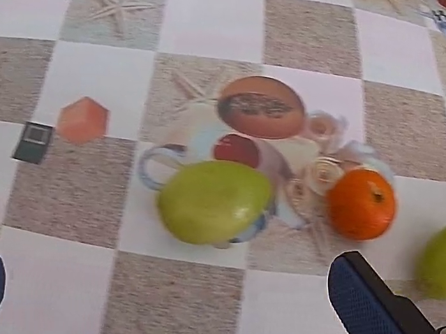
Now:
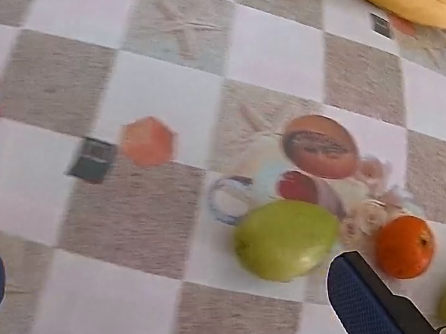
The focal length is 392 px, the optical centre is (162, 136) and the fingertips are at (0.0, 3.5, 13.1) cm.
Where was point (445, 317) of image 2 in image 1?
[418, 282]
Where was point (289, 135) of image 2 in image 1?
[226, 99]
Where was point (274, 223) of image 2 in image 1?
[188, 183]
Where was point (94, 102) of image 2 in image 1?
[35, 90]
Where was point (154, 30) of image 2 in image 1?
[90, 18]
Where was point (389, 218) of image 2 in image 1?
[342, 175]
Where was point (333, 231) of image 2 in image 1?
[272, 192]
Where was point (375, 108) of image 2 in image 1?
[323, 62]
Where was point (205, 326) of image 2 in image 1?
[140, 294]
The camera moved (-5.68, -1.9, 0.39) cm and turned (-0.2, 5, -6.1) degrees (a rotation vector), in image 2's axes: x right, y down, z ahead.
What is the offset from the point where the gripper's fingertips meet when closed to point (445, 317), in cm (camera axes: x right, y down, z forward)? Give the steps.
Match in image 1: (418, 282)
Lens distortion: too large to triangulate
Depth by eye: about 17.2 cm
Right of the camera: about 17.0 cm
Down from the camera: about 10.9 cm
Offset = (right, down, depth) - fingertips = (17.0, 10.9, 17.2) - (0.0, 3.5, 13.1) = (17.0, 7.4, 4.1) cm
Is that point where the fingertips would close? no
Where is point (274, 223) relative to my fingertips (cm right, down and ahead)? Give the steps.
Match in image 1: (188, 183)
Lens distortion: small
With the camera's turn undone = (188, 183) rotated by (0.2, -5, 6.1) degrees = (149, 182)
Parallax in x = 149 - 274 = -125 px
Pixels from centre = 149 - 162 = -13 px
Depth = (focal length * move right - pixels from centre * move ahead) / parallax = (392 * (-5.68) - (-13) * 0.39) / (-125) = (-2226.56 - (-5.07)) / (-125) = -2221.49 / (-125) = 17.8 cm
Right of the camera: about 5.3 cm
Down from the camera: about 4.2 cm
Offset = (right, down, depth) - fingertips = (5.3, 4.2, 17.8) - (0.0, 3.5, 13.1) = (5.3, 0.7, 4.7) cm
Is that point where the fingertips would close? no
